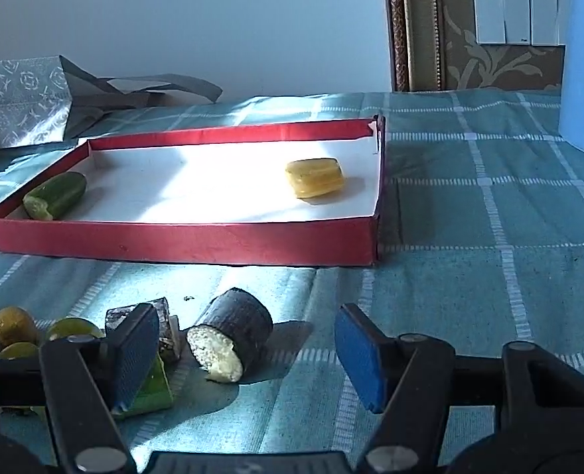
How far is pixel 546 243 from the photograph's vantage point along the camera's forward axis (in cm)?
31.0

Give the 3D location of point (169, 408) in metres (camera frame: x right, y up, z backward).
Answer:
(-0.058, -0.084, -0.225)

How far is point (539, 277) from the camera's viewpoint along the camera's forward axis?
0.282 m

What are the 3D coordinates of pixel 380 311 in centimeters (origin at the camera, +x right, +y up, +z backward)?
(5.0, -4.3, -27.8)

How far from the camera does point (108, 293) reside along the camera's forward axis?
31.5cm

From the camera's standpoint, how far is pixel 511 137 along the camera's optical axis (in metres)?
0.474

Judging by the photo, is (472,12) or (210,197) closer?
(210,197)

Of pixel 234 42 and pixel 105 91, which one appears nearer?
pixel 105 91

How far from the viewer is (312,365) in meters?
0.245

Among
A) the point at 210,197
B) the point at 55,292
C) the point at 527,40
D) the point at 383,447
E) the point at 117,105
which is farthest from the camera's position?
the point at 117,105

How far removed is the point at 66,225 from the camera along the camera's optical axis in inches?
13.15

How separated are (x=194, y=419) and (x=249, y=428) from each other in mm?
27

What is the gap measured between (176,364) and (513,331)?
7.14 inches

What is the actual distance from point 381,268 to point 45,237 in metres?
0.247

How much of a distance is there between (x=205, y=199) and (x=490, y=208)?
0.763 ft

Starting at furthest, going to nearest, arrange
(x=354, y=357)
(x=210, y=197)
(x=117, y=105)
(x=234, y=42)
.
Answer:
(x=234, y=42)
(x=117, y=105)
(x=210, y=197)
(x=354, y=357)

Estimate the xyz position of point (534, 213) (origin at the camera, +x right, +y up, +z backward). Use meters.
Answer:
(0.185, 0.015, -0.347)

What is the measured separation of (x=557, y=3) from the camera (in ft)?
1.959

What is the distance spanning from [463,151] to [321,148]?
139 mm

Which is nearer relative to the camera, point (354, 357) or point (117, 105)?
point (354, 357)

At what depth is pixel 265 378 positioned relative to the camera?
24.0 centimetres

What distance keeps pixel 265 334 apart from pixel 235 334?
2.1 centimetres

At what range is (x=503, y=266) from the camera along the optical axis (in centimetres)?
29.7
